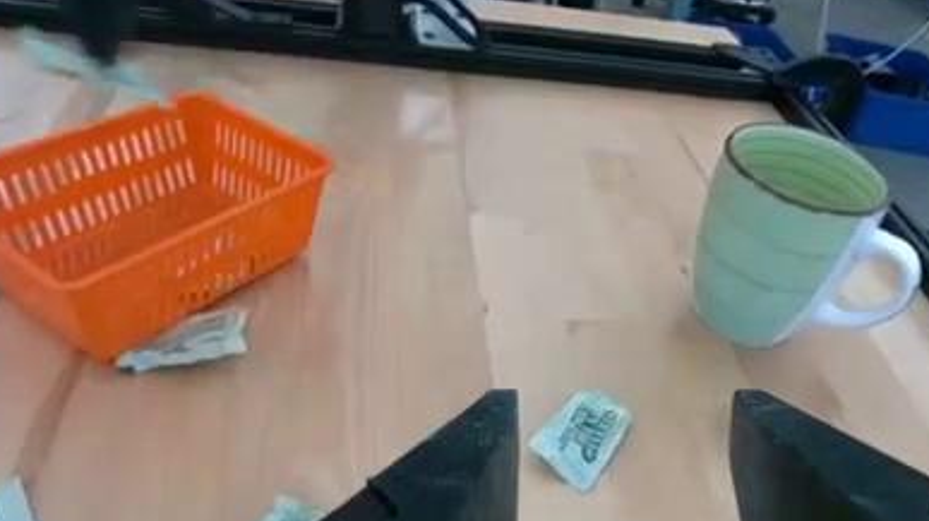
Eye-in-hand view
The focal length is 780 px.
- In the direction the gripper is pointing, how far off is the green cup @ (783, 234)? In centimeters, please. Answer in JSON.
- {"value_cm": 27.0}
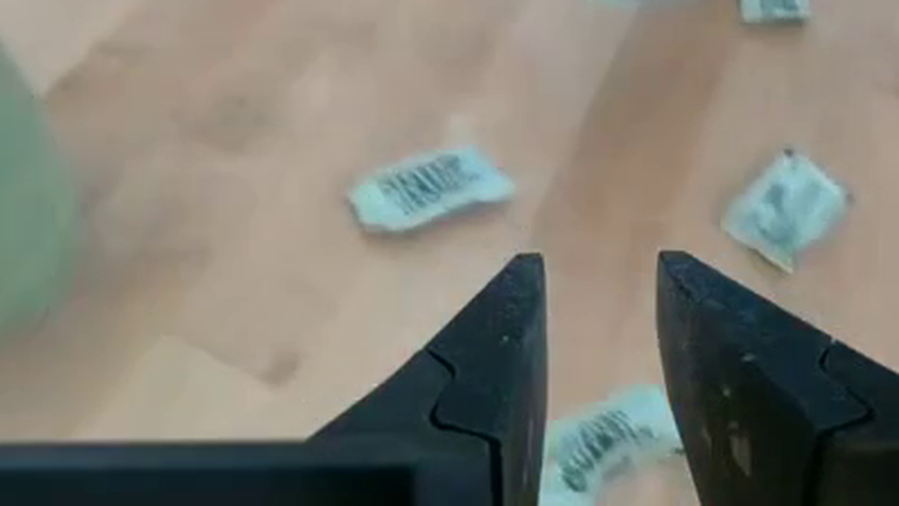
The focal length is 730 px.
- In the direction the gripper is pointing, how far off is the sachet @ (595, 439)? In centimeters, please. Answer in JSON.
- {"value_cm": 9.3}
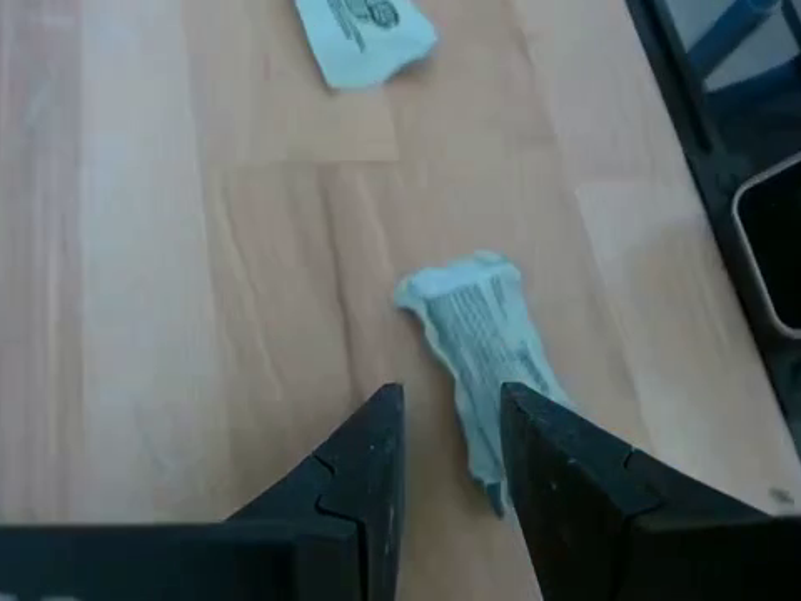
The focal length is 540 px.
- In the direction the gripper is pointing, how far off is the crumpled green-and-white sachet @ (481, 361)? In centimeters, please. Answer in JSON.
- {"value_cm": 0.7}
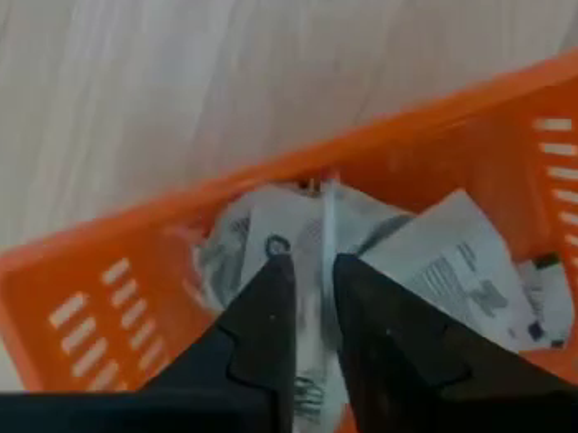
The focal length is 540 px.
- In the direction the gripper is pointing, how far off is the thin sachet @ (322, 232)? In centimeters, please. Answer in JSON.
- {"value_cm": 3.4}
